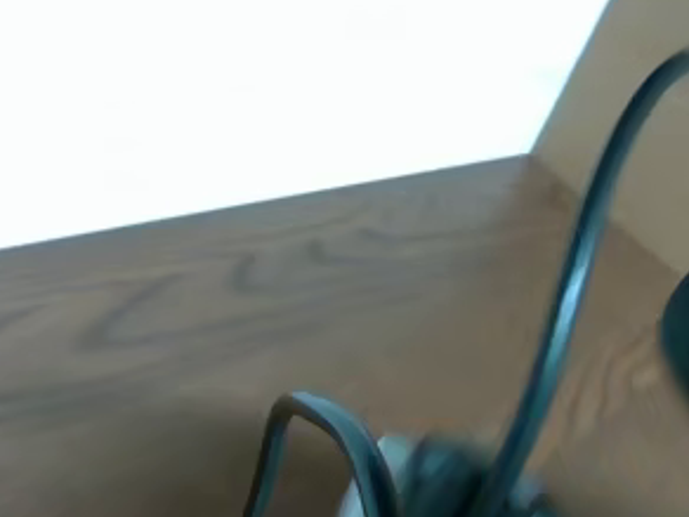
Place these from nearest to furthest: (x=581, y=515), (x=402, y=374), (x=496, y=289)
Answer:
(x=581, y=515) → (x=402, y=374) → (x=496, y=289)

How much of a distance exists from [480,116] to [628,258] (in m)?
0.25

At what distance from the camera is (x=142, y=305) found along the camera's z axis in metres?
0.57

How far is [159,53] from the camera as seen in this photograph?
1.829 ft

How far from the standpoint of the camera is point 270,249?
2.239 feet

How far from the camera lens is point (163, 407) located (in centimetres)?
50.5

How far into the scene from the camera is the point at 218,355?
558 mm

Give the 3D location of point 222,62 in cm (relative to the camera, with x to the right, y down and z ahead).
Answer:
(-9.0, -14.7, 60.0)

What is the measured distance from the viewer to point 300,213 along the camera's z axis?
74.4cm

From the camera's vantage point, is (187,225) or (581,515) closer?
(581,515)

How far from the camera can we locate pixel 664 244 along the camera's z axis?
0.94m

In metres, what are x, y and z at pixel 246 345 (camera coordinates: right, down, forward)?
(-0.071, 0.065, 0.574)

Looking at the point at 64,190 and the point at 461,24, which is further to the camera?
the point at 461,24

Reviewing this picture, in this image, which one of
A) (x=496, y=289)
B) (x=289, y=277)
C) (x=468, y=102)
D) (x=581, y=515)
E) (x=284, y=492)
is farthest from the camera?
(x=468, y=102)

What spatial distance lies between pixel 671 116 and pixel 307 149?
465 mm

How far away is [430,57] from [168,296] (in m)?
0.36

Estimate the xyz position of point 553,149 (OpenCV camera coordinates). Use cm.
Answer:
(28.4, -14.7, 103.1)

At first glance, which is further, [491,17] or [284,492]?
[491,17]

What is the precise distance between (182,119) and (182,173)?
5.2 cm

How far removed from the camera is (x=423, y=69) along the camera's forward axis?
77.7cm

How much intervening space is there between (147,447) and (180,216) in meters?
0.25

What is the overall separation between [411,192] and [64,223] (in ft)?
1.26

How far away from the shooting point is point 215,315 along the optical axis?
59.2 centimetres
